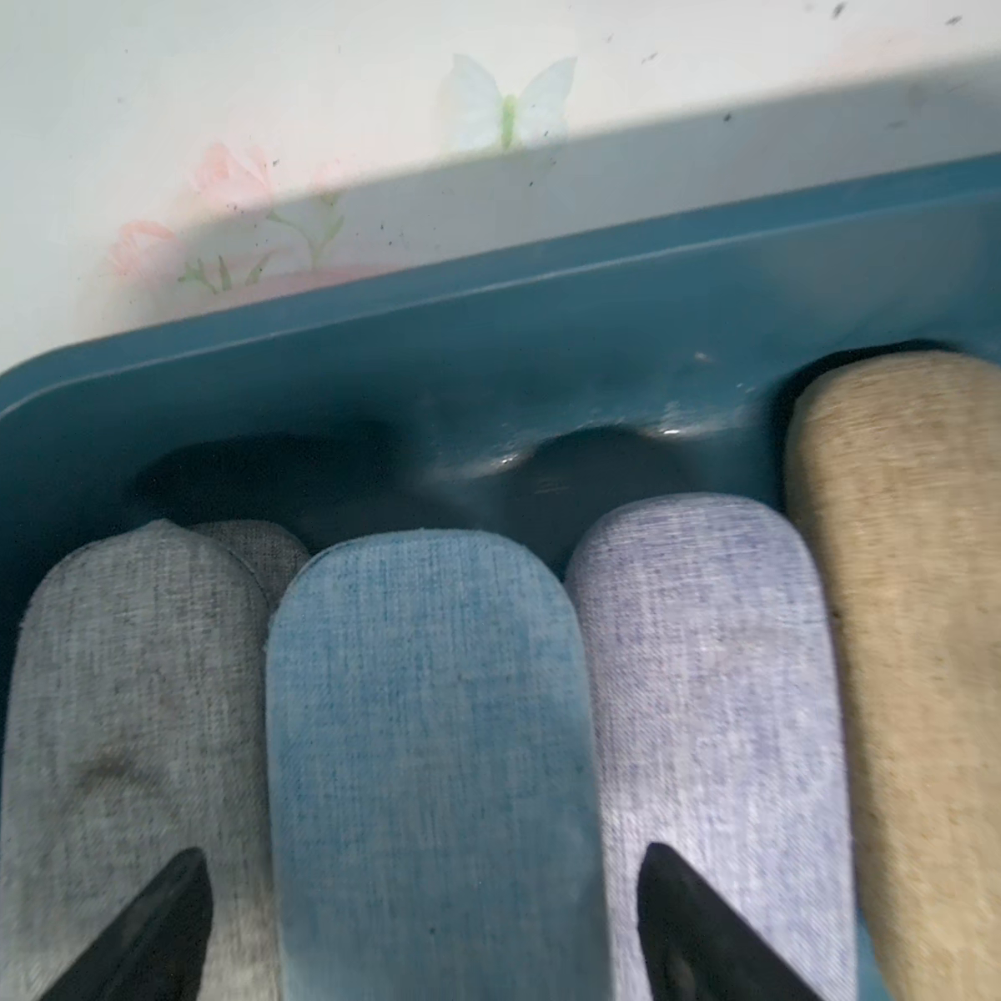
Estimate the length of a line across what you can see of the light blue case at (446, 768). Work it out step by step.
Actual span ~ 5.7 cm
Endpoints: (267, 780), (593, 760)
Span in the image = sqrt((593 - 267)**2 + (780 - 760)**2) = 327 px
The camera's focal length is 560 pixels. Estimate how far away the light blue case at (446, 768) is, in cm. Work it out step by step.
Depth = focal length * actual span / span in the image = 560 * 5.7 / 327 = 9.8 cm
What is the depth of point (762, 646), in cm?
12.6
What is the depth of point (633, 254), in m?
0.103
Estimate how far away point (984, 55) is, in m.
0.171
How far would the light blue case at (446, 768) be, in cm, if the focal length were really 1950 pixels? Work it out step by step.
Depth = focal length * actual span / span in the image = 1950 * 5.7 / 327 = 34.0 cm
